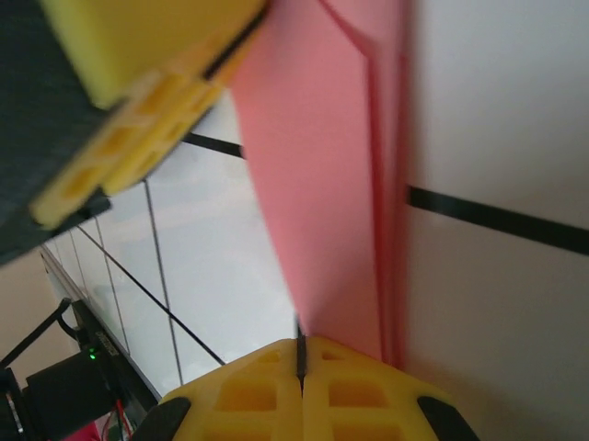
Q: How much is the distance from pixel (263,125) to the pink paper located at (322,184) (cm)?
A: Estimated: 2.2 cm.
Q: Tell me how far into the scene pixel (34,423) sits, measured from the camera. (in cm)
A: Estimated at 29.1 cm.
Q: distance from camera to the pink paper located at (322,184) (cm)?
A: I'd estimate 8.3 cm.
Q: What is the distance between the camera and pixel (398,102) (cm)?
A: That's 6.7 cm.
